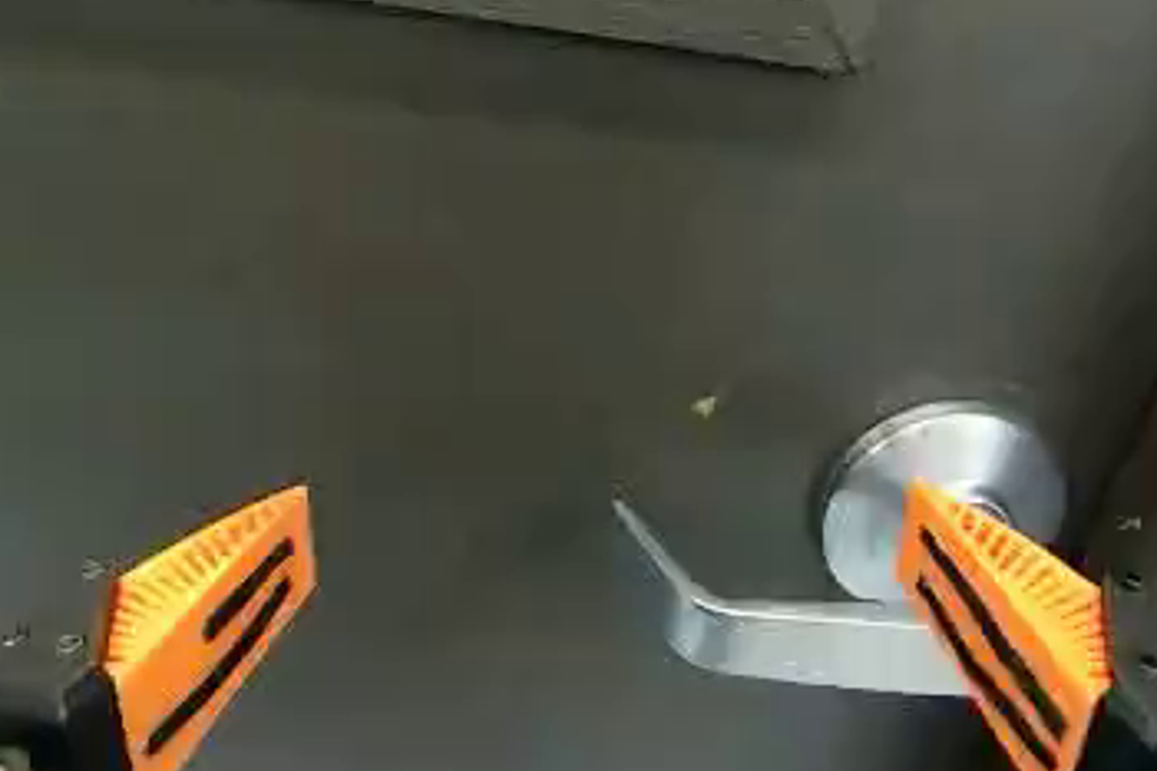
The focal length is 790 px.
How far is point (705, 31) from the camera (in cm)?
21.1
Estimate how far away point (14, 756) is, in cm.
10.4
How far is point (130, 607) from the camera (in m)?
0.132
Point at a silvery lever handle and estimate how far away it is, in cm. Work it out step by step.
Location: (966, 448)
Endpoints: (832, 472), (900, 693)
Size in pixels = √((900 − 832)² + (693 − 472)²) = 231 px
True size ≈ 7.5 cm
Depth = focal length × true size / size in pixels = 790 × 7.5 / 231 = 25.6 cm
